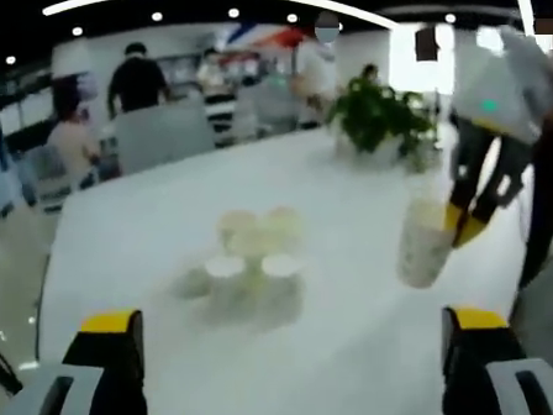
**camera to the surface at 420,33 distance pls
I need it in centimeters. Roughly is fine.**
Around 170 cm.

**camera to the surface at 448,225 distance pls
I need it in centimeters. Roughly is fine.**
Around 21 cm.

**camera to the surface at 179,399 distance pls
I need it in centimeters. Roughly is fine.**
Around 23 cm.

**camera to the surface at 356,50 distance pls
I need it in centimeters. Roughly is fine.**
Around 533 cm.

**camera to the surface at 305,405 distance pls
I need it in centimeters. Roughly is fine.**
Around 23 cm.

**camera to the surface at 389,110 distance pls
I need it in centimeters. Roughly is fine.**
Around 74 cm.

